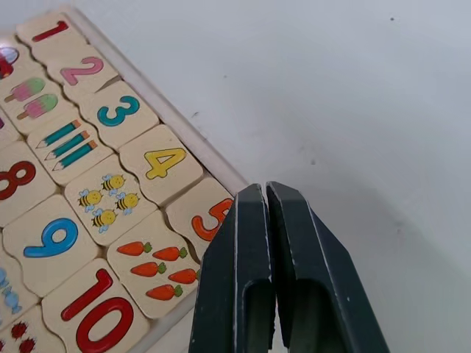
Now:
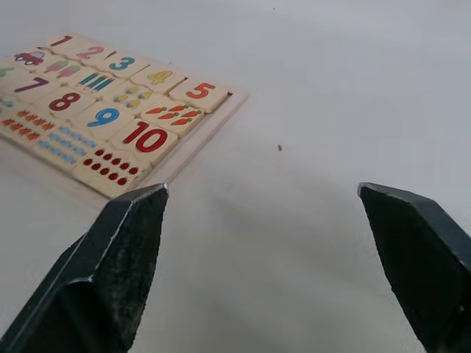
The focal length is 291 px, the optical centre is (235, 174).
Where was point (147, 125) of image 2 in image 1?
[110, 282]
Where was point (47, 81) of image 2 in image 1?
[2, 123]
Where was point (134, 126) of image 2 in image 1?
[90, 277]
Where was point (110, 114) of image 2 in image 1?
[64, 234]
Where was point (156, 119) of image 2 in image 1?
[128, 272]
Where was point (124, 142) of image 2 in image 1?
[62, 315]
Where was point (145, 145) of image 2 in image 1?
[91, 334]
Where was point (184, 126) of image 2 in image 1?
[166, 307]
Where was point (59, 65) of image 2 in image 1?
[31, 89]
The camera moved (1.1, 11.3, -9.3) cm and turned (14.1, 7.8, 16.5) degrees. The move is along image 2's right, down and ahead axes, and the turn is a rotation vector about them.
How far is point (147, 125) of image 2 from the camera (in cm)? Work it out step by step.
Match in image 1: (110, 282)
Lens distortion: small
Corrected for the turn = (110, 282) rotated by (-14.1, -7.8, -16.5) degrees = (92, 432)
Shift in y = 432 - 125 = 307 px
Pixels from centre = 432 - 174 = 258 px
Depth = (focal length * move down - pixels from centre * move ahead) / shift = (291 * 11.3 - 258 * (-9.3)) / 307 = (3288.3 - (-2399.4)) / 307 = 5687.7 / 307 = 18.5 cm
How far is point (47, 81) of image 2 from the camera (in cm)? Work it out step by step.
Match in image 1: (2, 123)
Lens distortion: small
Corrected for the turn = (2, 123) rotated by (-14.1, -7.8, -16.5) degrees = (-71, 277)
Shift in y = 277 - 81 = 196 px
Pixels from centre = 277 - 174 = 103 px
Depth = (focal length * move down - pixels from centre * move ahead) / shift = (291 * 11.3 - 103 * (-9.3)) / 196 = (3288.3 - (-957.9)) / 196 = 4246.2 / 196 = 21.7 cm
